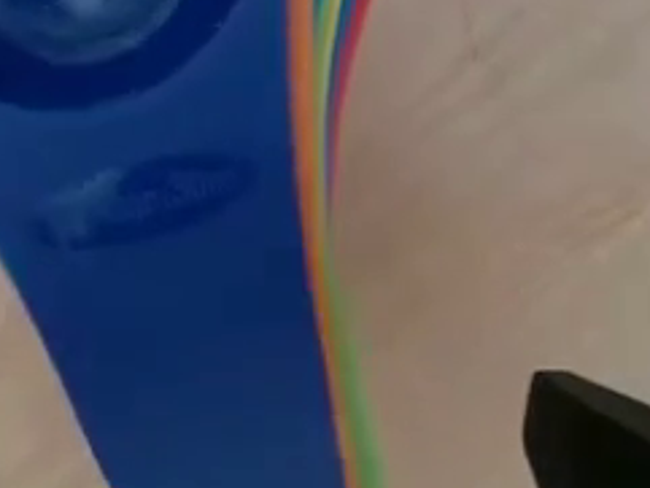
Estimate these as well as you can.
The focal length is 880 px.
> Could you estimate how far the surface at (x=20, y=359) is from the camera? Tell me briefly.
Looks like 0.177 metres.
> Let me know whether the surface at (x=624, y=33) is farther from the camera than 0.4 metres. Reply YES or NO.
NO
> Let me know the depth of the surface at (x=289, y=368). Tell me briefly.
Roughly 0.115 metres from the viewpoint.
